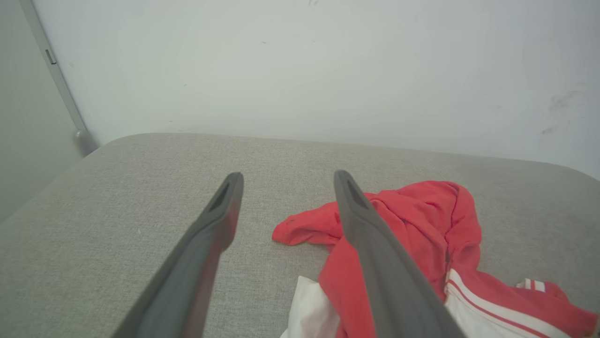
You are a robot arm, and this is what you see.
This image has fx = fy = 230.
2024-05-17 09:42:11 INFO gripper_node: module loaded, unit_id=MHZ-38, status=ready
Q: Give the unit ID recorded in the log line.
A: MHZ-38
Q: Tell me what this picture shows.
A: A crumpled red and white piece of clothing lies on a grey fabric surface, with two gripper fingers reaching in from the bottom edge.
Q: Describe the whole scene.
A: Two dark gripper fingers point over a grey, fabric-like surface with rounded corners. A rumpled red and white garment lies towards the right side, partly behind one finger. A plain, pale wall rises behind the surface.
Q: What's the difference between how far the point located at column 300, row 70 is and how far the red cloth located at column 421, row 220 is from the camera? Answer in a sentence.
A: My estimate is 352 millimeters.
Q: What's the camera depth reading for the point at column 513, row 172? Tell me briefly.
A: Estimated at 443 millimeters.
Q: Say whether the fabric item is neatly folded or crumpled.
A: It is crumpled.
